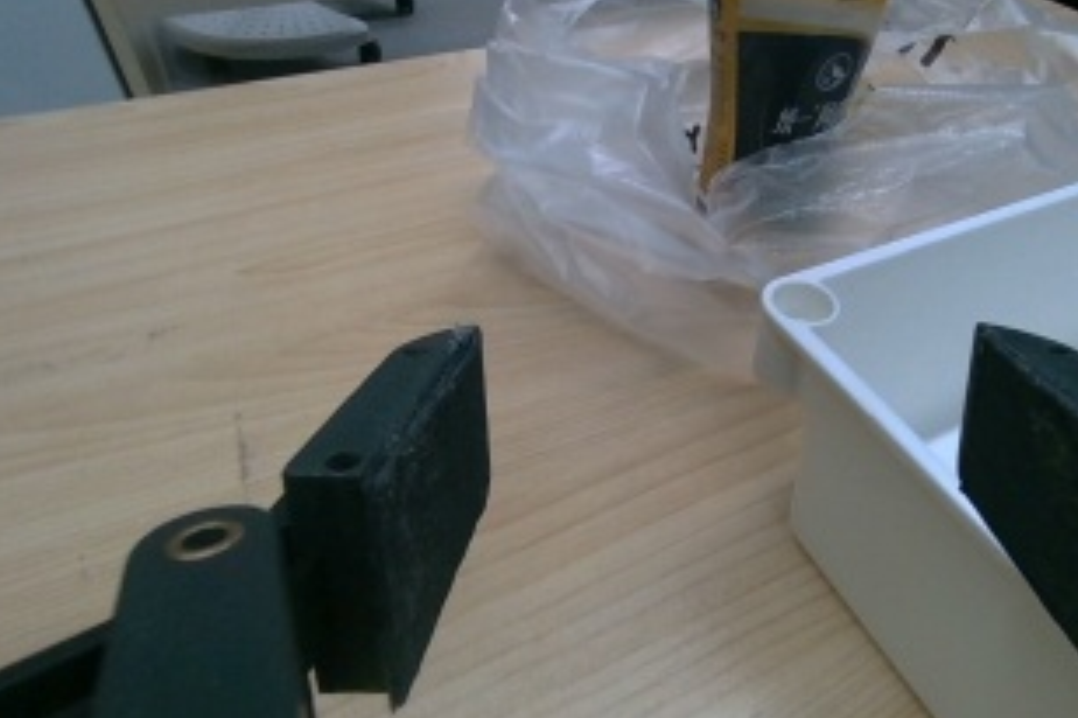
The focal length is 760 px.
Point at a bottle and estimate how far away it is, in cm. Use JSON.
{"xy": [789, 33], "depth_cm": 23.4}
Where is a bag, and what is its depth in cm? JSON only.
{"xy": [607, 159], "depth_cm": 22.5}
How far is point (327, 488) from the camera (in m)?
0.07
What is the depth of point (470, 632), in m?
0.20
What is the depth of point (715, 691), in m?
0.20
